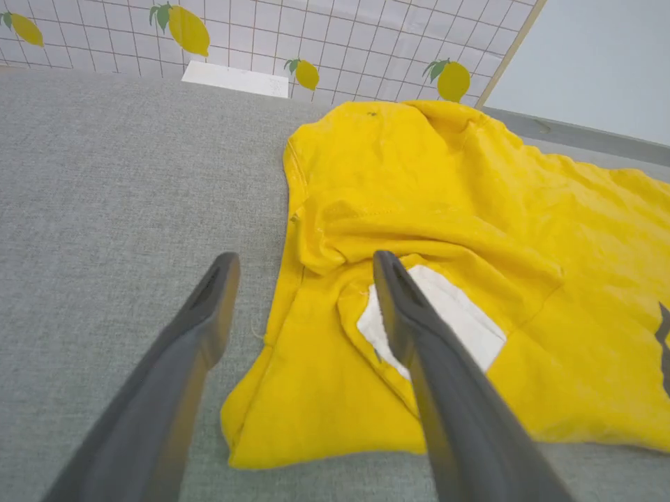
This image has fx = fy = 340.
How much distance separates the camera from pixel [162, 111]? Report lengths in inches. The camera is 9.5 inches from pixel [162, 111].
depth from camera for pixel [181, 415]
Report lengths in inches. I'd estimate 2.6 inches.
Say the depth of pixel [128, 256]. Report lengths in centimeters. Maybe 16.0 centimeters.
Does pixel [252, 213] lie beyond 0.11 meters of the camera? Yes
